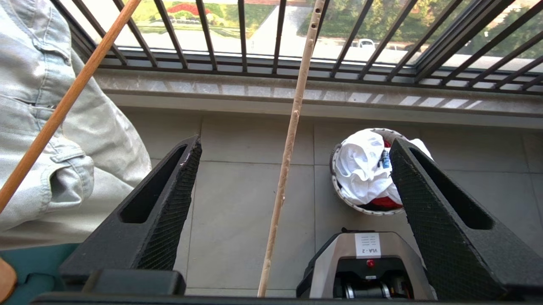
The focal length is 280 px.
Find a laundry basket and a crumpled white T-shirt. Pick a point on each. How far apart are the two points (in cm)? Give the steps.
Laundry basket: pixel (339, 186), depth ~ 108.6 cm
Crumpled white T-shirt: pixel (365, 170), depth ~ 102.2 cm
Difference in the image plane ~ 10.4 cm
Depth difference = 108.6 - 102.2 = 6.4 cm
Straight-line distance = sqrt(difference in the image plane**2 + depth difference**2) = sqrt(10.4**2 + 6.4**2) = 12.2 cm
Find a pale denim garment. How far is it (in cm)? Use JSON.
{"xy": [107, 135], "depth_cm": 61.7}
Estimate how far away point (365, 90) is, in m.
1.24
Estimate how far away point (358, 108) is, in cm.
130.4
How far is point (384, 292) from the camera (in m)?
1.09
